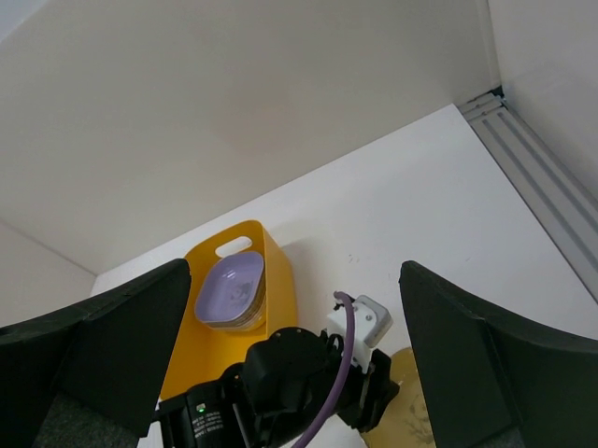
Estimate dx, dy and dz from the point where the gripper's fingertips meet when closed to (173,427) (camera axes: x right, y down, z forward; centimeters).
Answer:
(-11.0, 15.9, 16.5)

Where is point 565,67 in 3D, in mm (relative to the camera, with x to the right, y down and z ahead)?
(348, -207, 488)

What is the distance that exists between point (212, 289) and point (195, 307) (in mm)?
48

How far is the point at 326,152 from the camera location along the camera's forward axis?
850 millimetres

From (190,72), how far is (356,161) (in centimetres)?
38.7

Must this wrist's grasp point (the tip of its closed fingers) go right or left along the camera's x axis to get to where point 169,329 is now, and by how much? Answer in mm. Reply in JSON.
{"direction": "left", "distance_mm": 43}

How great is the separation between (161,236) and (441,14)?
842 mm

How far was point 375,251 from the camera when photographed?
0.649 metres

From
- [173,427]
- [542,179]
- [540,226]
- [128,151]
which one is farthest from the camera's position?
[128,151]

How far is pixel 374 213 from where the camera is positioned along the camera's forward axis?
2.315 feet

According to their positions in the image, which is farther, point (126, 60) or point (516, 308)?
point (126, 60)

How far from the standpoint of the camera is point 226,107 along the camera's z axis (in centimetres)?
74.7

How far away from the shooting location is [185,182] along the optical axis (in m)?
0.876

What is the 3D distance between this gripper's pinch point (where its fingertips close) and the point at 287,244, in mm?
625

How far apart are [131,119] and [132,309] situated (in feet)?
2.472

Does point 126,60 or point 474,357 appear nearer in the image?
point 474,357

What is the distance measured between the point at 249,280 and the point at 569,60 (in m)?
0.600

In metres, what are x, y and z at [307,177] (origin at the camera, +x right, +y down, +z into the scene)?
(0.001, -0.104, 0.877)

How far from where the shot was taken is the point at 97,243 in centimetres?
100.3

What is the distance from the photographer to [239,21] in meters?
0.631

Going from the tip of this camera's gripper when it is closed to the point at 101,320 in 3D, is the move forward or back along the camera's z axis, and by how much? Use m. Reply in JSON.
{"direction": "back", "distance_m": 0.063}

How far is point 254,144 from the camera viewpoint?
81.6cm

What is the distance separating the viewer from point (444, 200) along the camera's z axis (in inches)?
25.38

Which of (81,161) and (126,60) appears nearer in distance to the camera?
(126,60)

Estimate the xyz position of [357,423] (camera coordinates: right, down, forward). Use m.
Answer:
(0.056, 0.225, 0.406)

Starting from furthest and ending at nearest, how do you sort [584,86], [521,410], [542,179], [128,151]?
[128,151] → [542,179] → [584,86] → [521,410]

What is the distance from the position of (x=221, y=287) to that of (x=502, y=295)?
48.6 centimetres
